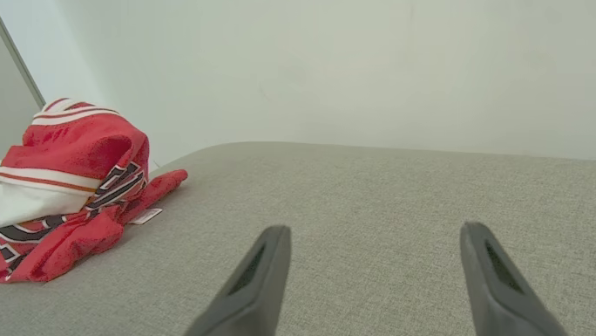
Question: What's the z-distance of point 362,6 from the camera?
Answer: 62.6 centimetres.

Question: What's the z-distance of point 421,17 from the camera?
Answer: 57.3 centimetres.

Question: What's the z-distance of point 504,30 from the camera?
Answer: 50.6 centimetres.

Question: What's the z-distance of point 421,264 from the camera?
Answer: 26.1 centimetres.

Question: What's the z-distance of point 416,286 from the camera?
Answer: 24.5 centimetres.

